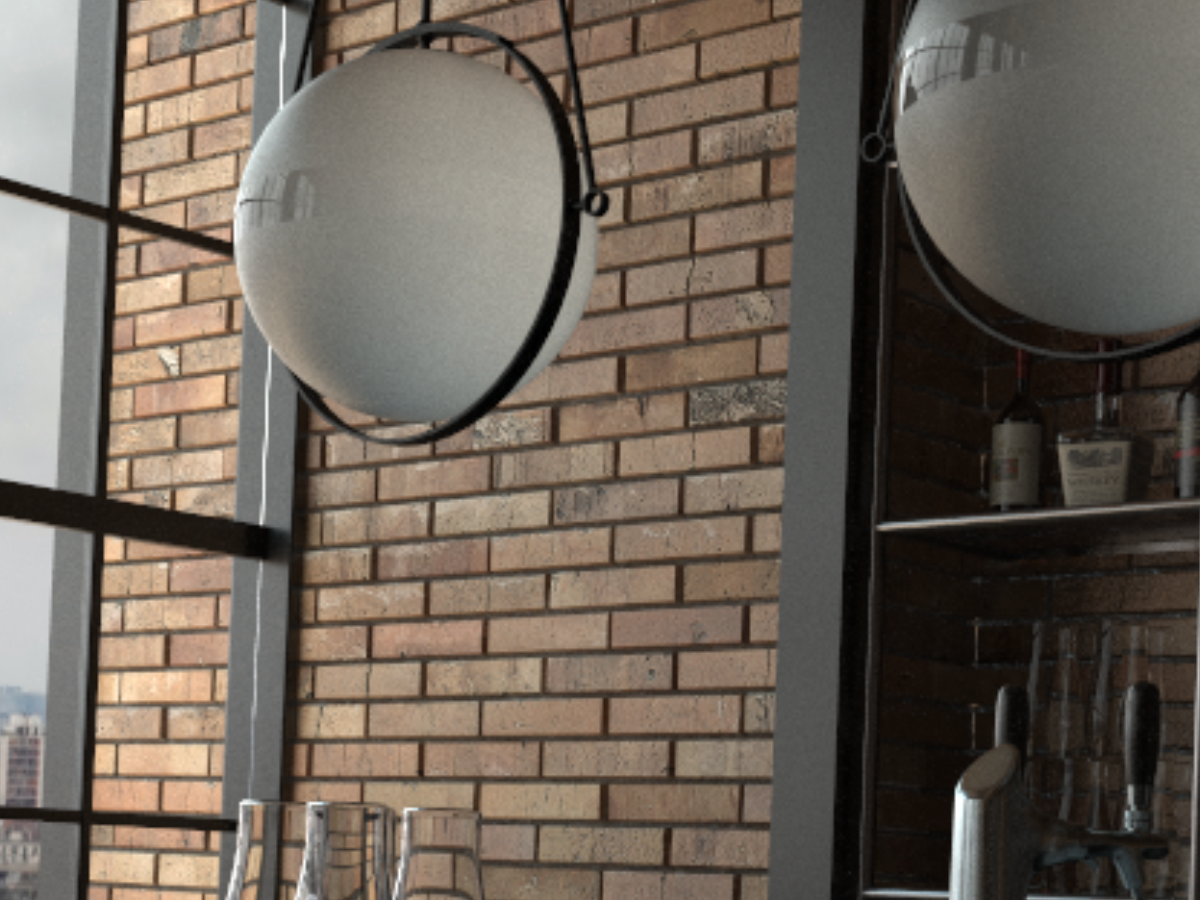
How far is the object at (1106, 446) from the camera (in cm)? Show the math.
Endpoints: (1103, 357), (1120, 506)
True size ~ 22.8 cm
Size in the image = sqrt((1120 - 1103)**2 + (506 - 357)**2) = 150 px
Focal length ~ 2560 px
Distance from the camera = focal length * true size / size in the image = 2560 * 22.8 / 150 = 389.1 cm
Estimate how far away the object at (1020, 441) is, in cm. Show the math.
Endpoints: (1023, 349), (1013, 512)
True size ~ 25.8 cm
Size in the image = sqrt((1023 - 1013)**2 + (512 - 349)**2) = 163 px
Distance from the camera = focal length * true size / size in the image = 2560 * 25.8 / 163 = 405.2 cm
